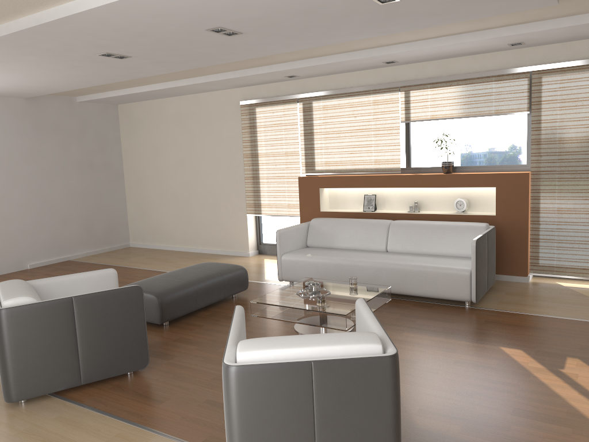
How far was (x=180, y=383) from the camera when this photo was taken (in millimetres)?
3484

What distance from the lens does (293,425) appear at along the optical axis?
7.03 ft

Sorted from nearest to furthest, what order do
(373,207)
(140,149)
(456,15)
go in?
(456,15) < (373,207) < (140,149)

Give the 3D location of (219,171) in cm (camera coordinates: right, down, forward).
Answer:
(-116, -77, 786)

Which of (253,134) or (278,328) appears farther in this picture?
(253,134)

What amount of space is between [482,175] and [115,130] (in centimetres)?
619

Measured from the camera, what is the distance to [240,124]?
7.53 m

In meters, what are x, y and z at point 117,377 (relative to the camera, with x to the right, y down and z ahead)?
(-1.26, 1.11, 3.62)

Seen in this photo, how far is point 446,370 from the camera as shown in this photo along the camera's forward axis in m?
3.48

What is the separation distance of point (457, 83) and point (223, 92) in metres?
3.46

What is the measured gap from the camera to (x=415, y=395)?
10.3 feet

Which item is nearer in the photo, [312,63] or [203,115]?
[312,63]

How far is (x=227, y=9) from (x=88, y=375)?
8.68ft

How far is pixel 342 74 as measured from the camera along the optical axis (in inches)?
258

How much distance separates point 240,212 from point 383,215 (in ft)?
7.73

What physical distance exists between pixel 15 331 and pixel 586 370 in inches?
145

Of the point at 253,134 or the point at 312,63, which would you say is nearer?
the point at 312,63

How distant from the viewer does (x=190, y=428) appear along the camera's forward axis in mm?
2891

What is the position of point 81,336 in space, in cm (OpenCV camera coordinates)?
(-141, 77, 338)

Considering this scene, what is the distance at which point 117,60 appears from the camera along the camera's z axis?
505 centimetres

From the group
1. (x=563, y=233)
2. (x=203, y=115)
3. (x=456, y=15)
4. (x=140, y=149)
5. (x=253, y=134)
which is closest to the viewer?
(x=456, y=15)

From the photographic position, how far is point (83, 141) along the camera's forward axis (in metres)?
8.34

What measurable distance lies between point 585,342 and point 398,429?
243 centimetres
